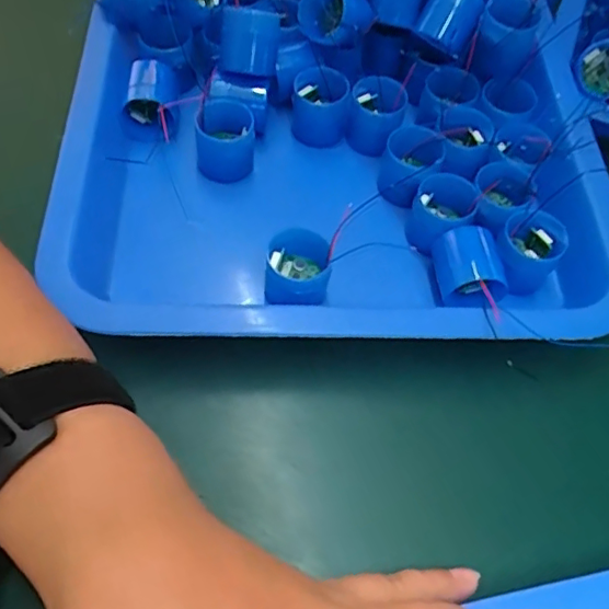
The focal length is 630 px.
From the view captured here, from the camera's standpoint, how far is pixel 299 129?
0.346 meters

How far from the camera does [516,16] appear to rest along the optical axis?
12.87 inches

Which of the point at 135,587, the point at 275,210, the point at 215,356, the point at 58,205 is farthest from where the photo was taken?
the point at 275,210

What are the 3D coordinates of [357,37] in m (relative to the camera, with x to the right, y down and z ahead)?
(0.028, -0.142, 0.334)

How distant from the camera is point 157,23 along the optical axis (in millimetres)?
333

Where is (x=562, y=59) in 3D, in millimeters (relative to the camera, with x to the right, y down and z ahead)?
(143, -135, 346)

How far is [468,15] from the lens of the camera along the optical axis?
0.334 m

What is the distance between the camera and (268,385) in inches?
10.09

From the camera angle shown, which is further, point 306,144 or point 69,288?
point 306,144

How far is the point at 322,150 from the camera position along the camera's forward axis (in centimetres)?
34.6

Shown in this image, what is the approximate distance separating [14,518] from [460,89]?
29.7 cm

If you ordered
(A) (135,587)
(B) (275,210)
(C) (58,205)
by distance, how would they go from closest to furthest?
(A) (135,587) < (C) (58,205) < (B) (275,210)

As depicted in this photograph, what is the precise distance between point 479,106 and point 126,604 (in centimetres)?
28.8

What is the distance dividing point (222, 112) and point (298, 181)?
0.056 meters

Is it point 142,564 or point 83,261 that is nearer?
point 142,564

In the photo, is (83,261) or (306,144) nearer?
(83,261)

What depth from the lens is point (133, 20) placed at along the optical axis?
13.08 inches

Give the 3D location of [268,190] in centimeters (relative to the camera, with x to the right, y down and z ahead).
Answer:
(-2.0, -6.3, 34.4)

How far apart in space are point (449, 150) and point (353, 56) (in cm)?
7.8

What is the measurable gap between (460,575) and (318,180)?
211 millimetres

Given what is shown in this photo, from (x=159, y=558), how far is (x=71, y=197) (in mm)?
175

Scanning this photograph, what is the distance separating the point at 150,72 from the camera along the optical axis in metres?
0.335

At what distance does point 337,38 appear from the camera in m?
0.330
